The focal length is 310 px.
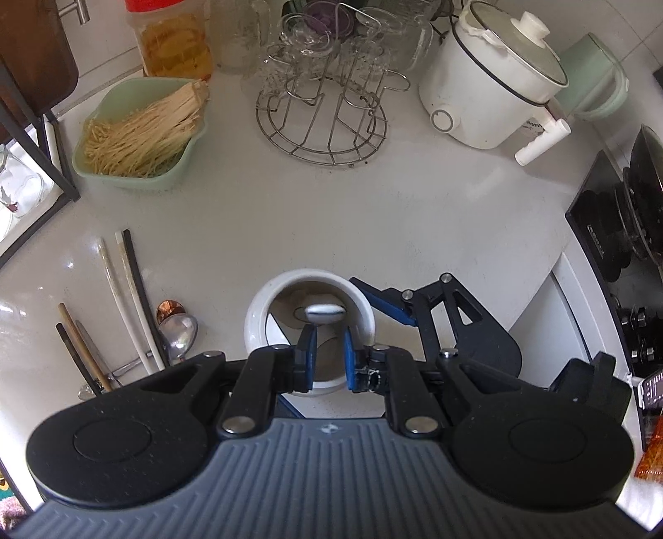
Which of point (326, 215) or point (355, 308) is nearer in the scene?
point (355, 308)

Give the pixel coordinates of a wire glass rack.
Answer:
(323, 111)

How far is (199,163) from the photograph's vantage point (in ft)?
1.018

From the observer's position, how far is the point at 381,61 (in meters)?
0.312

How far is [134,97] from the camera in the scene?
0.862 ft

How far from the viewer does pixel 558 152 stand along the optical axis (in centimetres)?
49.8

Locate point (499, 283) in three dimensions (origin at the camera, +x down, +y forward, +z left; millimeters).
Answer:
(29, 358, -218)

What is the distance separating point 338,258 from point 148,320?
20.0 centimetres

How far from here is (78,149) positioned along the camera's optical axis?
0.726 ft

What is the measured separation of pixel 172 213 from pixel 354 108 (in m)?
0.265

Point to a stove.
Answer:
(621, 232)

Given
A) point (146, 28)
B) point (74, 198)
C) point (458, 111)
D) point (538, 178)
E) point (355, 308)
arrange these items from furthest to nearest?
point (538, 178)
point (458, 111)
point (74, 198)
point (146, 28)
point (355, 308)

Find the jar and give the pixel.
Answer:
(257,327)

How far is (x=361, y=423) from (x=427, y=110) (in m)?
0.453

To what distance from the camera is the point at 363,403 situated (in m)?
0.277

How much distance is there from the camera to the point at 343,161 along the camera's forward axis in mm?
352

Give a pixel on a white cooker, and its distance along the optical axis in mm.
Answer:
(489, 82), 294 mm

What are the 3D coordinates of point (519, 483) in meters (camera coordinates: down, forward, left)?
(0.041, 0.038, -0.035)

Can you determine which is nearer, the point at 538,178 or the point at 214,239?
the point at 214,239

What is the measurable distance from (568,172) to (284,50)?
59.0cm

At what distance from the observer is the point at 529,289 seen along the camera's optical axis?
37.0cm

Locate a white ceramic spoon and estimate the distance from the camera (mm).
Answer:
[325, 313], 149 mm
